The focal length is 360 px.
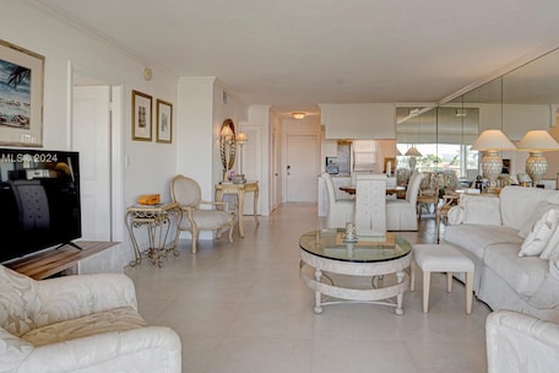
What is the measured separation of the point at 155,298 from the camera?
3.27 metres

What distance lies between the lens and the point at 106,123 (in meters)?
4.05

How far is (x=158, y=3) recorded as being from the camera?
278 cm

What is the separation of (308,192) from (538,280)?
26.7ft

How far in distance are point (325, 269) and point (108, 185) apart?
105 inches

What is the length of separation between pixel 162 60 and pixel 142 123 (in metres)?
0.83

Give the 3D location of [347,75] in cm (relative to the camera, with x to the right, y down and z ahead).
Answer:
(98, -160, 505)

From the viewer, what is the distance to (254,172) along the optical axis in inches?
326

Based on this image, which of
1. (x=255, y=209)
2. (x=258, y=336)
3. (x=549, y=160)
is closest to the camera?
(x=258, y=336)

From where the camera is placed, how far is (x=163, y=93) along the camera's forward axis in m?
5.05

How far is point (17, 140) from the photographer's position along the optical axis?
2.68 meters

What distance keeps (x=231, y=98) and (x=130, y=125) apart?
2.65m

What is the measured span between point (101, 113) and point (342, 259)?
3.12 meters

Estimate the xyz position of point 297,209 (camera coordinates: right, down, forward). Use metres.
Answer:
(0.45, 0.53, 8.96)

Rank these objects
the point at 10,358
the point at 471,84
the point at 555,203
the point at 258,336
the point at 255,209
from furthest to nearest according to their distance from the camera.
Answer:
the point at 255,209
the point at 471,84
the point at 555,203
the point at 258,336
the point at 10,358

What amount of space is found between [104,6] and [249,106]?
17.2ft

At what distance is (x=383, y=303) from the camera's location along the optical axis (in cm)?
298

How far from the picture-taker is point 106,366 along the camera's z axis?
1324mm

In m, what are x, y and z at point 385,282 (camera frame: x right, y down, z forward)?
(1.02, 0.91, 3.51)

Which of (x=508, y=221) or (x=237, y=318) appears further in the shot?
(x=508, y=221)

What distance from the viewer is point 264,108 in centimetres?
806

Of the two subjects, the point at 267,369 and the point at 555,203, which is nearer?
the point at 267,369

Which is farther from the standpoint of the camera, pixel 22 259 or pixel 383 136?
pixel 383 136
